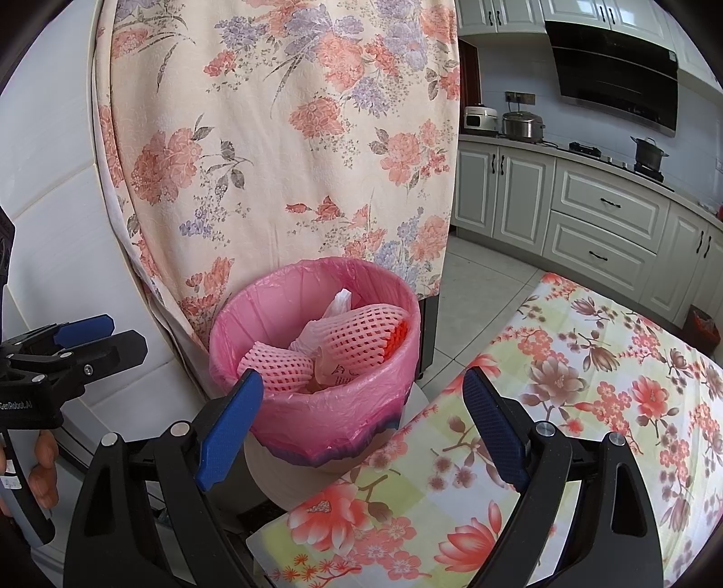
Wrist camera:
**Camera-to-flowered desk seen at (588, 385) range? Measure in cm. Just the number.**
24.8

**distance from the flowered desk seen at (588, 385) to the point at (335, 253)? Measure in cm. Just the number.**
45.0

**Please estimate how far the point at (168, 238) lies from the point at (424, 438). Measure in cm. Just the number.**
37.7

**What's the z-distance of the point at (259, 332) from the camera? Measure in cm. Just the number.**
37.8

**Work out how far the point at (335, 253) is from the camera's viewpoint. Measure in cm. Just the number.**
49.4

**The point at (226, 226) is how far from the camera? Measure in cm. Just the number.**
35.8

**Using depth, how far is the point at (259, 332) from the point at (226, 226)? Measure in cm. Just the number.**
16.1

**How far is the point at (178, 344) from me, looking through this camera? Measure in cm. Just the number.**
34.9

